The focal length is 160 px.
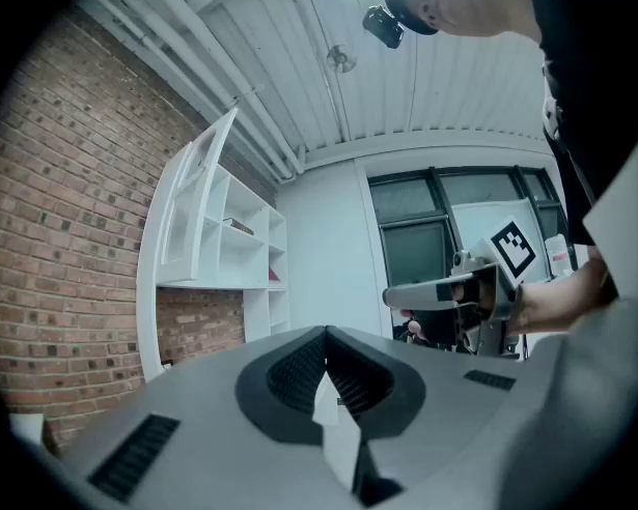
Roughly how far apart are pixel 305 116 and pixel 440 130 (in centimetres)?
166.8

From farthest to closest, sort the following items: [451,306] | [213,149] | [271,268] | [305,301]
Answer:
1. [305,301]
2. [271,268]
3. [213,149]
4. [451,306]

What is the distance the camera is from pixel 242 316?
1.13 metres

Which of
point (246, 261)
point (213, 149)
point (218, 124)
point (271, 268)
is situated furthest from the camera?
point (271, 268)

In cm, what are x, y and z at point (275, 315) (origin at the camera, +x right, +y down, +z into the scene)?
(-36.9, 51.5, 125.6)

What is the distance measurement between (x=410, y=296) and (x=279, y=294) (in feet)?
4.08

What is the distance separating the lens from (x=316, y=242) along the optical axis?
1.61 meters

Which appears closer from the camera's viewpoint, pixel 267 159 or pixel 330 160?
pixel 267 159

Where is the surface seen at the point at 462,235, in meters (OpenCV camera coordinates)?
(1.696, -0.221, 1.459)

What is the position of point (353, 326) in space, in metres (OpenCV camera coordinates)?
(0.314, 0.659, 1.358)

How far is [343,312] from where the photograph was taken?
1405 millimetres

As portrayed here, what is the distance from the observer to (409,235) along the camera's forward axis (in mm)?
1742

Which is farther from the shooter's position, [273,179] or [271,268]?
[273,179]

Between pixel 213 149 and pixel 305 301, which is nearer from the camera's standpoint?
pixel 213 149

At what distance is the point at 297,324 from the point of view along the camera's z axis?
1.49 metres

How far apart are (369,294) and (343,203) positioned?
3.199ft

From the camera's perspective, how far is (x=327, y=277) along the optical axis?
151.4 centimetres

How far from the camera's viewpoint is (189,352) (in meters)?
0.66

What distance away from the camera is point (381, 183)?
1934 millimetres

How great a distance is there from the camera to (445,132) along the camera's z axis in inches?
51.42

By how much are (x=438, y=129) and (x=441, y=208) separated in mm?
1056

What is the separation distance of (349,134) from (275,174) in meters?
0.99

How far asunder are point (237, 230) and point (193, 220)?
0.51 meters
